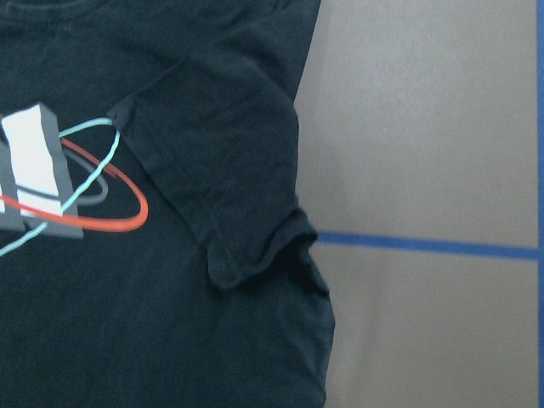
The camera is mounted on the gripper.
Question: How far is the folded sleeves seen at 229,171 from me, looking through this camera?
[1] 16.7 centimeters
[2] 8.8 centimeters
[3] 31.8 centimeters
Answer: [3] 31.8 centimeters

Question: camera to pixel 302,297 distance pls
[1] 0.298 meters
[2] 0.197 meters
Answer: [1] 0.298 meters

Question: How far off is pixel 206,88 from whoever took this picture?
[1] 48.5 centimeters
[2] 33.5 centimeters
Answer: [2] 33.5 centimeters

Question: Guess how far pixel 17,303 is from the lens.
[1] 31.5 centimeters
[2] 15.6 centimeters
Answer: [1] 31.5 centimeters

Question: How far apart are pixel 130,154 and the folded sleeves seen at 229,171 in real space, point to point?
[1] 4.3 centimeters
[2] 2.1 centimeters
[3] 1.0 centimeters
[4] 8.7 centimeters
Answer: [4] 8.7 centimeters

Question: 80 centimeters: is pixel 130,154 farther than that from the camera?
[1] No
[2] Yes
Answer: [1] No

